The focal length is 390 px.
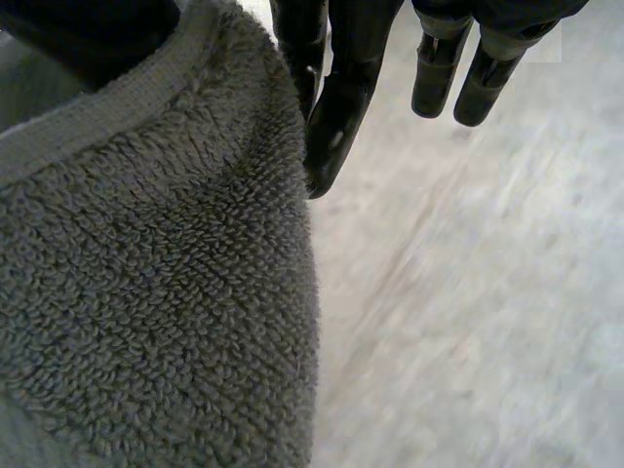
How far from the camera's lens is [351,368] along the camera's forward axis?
1.966 ft

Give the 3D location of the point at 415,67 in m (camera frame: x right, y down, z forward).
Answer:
(0.271, -0.413, 0.967)

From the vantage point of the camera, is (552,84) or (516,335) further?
(552,84)

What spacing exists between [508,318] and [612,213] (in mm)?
250

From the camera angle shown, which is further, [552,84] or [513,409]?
[552,84]

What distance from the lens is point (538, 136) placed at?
2.413 ft

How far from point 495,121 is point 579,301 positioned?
40.7 cm

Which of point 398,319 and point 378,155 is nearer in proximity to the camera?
point 398,319

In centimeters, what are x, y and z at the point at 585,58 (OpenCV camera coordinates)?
(59.1, -36.9, 81.2)

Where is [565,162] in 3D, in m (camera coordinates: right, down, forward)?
(0.462, -0.124, 0.687)

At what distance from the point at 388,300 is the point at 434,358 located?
116 mm

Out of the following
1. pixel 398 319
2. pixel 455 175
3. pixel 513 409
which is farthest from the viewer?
pixel 455 175

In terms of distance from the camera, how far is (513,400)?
1.674 feet

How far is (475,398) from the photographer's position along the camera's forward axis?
20.66 inches

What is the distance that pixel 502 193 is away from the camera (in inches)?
27.22

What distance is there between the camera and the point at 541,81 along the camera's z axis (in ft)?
2.667

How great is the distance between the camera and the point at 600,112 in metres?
0.723

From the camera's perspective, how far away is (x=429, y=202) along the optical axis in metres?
0.728

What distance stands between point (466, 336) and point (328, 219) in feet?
1.102

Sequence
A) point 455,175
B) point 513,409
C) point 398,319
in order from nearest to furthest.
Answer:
point 513,409
point 398,319
point 455,175

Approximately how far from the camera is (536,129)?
74.7cm

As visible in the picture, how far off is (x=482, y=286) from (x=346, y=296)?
220mm

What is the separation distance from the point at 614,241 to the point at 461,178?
26.0 centimetres
